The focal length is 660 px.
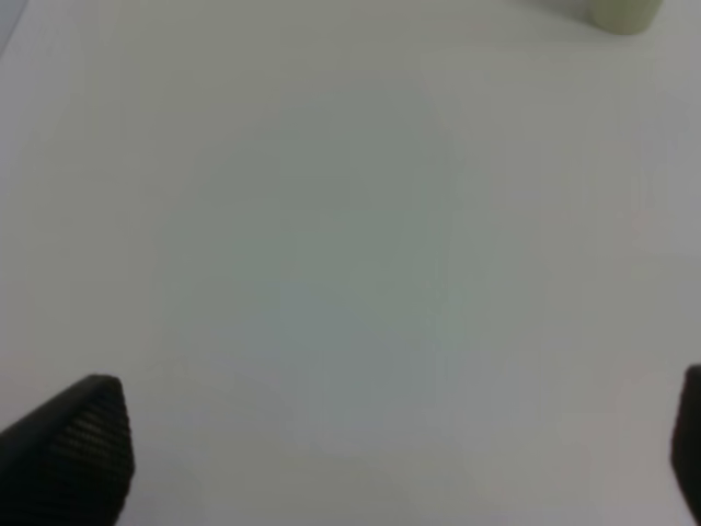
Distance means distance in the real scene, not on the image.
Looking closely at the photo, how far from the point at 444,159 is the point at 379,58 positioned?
0.315 feet

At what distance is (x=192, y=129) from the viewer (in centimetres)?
38.2

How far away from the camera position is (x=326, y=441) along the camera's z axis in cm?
27.1

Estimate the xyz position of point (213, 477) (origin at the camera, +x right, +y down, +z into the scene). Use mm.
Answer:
(-56, 82, 262)

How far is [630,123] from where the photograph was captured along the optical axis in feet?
1.273

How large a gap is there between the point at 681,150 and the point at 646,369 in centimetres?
14.7

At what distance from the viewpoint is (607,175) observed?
36.3 cm

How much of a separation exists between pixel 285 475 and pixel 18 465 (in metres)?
0.184

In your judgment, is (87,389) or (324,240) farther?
(324,240)

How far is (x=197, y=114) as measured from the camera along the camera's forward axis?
0.390m

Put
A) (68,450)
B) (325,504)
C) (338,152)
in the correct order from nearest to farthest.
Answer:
(68,450), (325,504), (338,152)

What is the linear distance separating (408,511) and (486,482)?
3.3 centimetres

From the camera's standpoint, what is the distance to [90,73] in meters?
0.410

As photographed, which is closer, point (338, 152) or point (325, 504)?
point (325, 504)

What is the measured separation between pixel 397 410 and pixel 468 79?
0.225 metres

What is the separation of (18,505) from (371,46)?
387 millimetres

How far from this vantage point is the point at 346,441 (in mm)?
272

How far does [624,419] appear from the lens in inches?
10.99

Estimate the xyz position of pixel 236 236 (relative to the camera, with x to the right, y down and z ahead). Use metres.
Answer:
(-0.061, -0.015, 0.335)

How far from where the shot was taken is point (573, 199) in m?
0.353

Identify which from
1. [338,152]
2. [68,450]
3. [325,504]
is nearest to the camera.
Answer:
[68,450]

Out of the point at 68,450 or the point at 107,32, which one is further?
the point at 107,32

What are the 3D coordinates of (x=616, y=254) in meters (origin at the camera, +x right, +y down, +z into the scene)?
(0.128, -0.006, 0.331)
